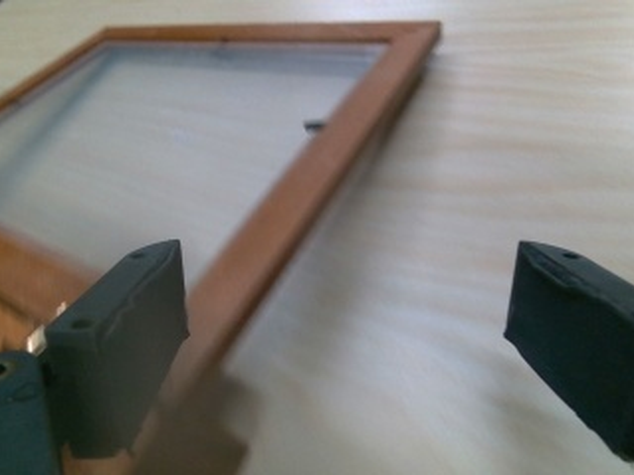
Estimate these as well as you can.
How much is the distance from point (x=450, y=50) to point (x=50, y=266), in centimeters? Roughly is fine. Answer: about 20 cm
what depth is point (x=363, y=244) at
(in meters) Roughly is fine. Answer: about 0.17 m
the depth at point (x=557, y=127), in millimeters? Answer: about 169 mm
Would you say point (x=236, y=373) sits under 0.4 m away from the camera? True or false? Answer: true
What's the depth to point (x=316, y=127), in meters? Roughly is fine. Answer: about 0.21 m
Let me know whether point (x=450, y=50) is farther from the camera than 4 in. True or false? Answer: true
